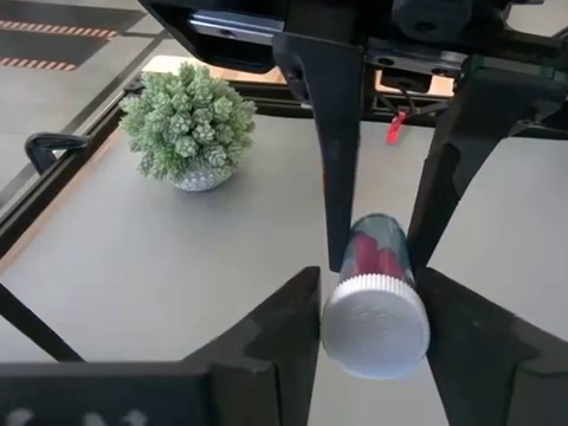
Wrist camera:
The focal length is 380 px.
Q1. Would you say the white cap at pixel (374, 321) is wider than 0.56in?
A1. Yes

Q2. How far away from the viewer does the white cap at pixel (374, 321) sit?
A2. 8.8cm

